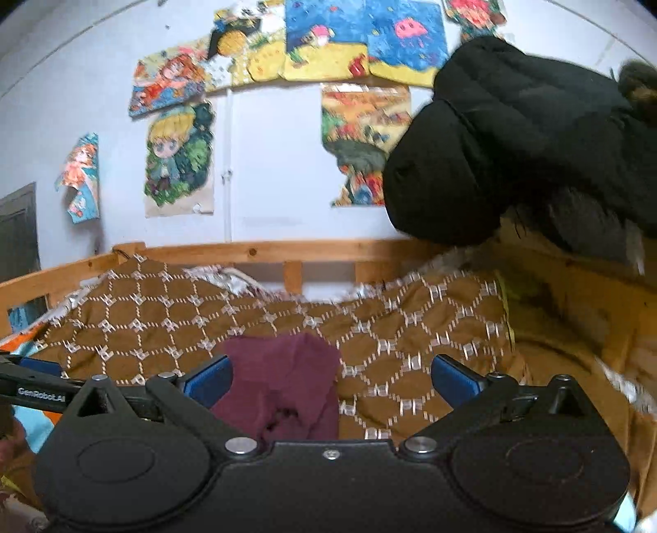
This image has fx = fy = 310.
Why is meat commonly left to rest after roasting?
Resting allows the juices to redistribute, so that the meat remains moist when it is carved.

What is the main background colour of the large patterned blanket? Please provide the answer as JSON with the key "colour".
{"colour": "brown"}

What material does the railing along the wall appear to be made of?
Light-coloured wood

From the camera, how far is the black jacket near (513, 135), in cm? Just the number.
35.5

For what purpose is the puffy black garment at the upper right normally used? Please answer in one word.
Warmth

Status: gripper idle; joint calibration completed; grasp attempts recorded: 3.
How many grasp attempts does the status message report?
3 attempts

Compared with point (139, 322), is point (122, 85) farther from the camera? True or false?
true

